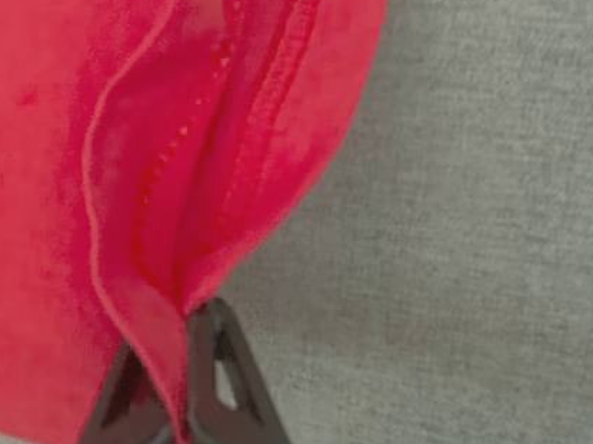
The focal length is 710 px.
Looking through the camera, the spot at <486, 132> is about 16 cm away.
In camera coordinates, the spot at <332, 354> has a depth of 16 cm.
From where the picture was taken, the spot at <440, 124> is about 16 cm away.
